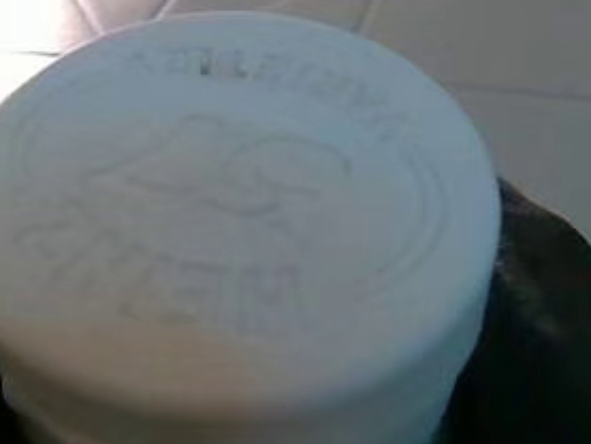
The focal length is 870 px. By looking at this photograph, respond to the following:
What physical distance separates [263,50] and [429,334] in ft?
0.091

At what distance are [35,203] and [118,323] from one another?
0.012 metres

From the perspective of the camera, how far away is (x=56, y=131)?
2.54 inches

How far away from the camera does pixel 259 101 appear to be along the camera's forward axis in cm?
6.8

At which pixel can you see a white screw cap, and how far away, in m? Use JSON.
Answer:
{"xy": [222, 252], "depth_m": 0.060}

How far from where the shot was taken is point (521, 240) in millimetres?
71

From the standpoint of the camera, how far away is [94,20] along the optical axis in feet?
1.435

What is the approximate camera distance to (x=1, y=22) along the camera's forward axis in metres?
0.460

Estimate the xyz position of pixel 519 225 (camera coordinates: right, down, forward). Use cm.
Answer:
(1.7, 0.0, 7.2)

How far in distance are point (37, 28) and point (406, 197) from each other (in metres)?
0.421

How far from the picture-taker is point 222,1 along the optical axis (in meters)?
0.425

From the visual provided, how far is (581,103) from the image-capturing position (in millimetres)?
309

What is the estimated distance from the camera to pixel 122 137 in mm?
65

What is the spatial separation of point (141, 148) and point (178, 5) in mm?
384

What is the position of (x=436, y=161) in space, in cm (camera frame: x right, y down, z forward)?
(1.0, -0.5, 6.7)
